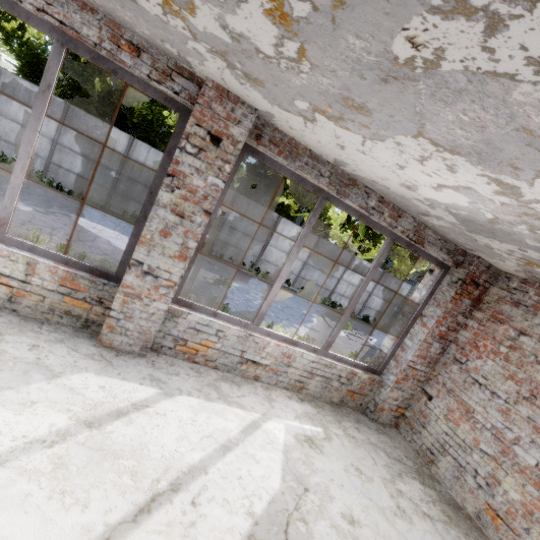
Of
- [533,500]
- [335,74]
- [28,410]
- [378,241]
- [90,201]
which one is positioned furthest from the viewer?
[378,241]

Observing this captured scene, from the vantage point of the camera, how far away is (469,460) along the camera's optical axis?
4494 mm

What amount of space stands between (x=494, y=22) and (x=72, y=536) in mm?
3272

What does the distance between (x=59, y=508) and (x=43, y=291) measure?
8.01 ft

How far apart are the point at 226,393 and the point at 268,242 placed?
15.9 meters

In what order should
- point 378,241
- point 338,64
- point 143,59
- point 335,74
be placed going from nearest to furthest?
point 338,64 < point 335,74 < point 143,59 < point 378,241

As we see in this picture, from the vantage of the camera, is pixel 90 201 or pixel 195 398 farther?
pixel 90 201

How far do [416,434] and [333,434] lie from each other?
5.94 ft

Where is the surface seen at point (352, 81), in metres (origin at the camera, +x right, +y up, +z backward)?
(0.49, 1.11, -2.03)

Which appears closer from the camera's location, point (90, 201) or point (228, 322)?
point (228, 322)

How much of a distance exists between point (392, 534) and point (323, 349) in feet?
8.10

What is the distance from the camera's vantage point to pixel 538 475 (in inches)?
150

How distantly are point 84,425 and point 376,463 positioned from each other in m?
3.72

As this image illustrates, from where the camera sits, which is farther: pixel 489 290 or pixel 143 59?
pixel 489 290

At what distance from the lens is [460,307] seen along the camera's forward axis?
527 centimetres

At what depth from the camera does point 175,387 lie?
377 centimetres

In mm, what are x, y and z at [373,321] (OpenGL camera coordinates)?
(7512, -3860, -23548)

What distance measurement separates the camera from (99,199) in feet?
54.7

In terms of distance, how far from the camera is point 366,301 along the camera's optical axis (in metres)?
23.2

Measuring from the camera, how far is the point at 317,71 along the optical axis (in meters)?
2.13

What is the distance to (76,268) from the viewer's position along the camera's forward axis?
3.81 m

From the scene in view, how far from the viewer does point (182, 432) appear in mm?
3148

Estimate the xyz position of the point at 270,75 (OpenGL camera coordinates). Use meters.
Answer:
(0.00, 1.46, -2.57)
